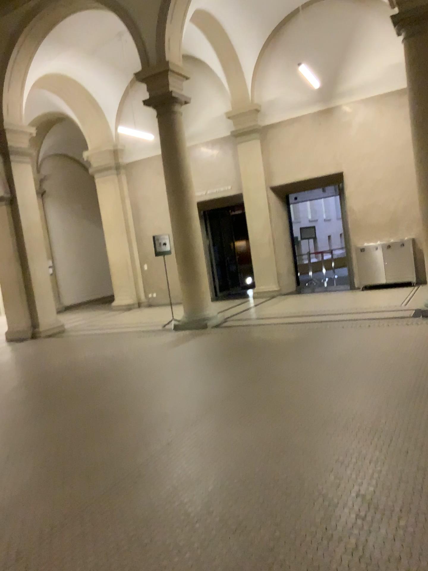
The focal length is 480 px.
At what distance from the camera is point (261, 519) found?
2.43 meters

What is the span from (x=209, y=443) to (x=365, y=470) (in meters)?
1.12

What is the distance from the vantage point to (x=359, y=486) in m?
2.62

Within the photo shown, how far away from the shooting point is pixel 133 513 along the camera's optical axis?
2.66 meters

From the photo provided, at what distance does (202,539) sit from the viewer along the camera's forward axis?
7.66 ft

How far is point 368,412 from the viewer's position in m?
3.60

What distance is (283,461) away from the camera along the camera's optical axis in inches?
119

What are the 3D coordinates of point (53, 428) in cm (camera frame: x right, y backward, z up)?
(-141, -422, -132)

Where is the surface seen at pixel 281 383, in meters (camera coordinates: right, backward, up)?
(0.65, -4.58, -1.00)

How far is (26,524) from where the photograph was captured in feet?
8.86

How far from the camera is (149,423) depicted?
13.1 ft

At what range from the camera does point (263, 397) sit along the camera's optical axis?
4.28 meters

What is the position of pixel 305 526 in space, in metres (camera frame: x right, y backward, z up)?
(0.45, -2.32, -1.20)

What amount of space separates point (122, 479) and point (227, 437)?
82 cm
